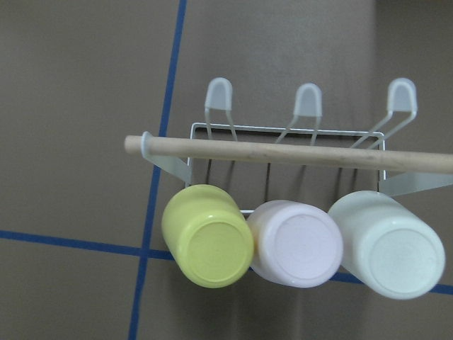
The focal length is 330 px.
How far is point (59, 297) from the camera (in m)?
0.41
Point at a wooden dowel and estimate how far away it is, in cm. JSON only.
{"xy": [245, 151], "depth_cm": 22.8}
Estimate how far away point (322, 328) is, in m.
0.36
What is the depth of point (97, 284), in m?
0.41
